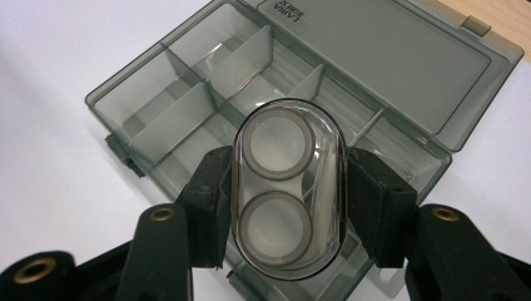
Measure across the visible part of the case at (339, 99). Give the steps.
Physical size ≈ 28.5 cm
Edges: (87, 97), (489, 101)
Apparent size = sqrt((489 - 87)^2 + (101 - 97)^2) = 402 px
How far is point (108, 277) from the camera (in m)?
0.062
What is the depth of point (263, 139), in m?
0.083
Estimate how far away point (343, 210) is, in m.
0.083
